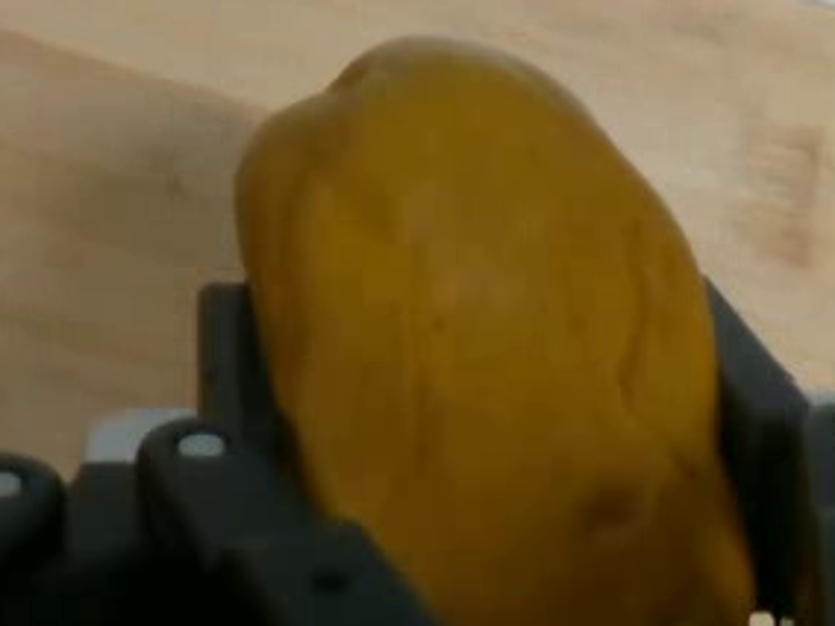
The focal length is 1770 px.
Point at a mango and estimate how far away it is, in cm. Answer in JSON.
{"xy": [495, 339], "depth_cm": 16.0}
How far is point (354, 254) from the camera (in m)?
0.17
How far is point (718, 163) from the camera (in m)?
0.26
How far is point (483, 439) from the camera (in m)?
0.16
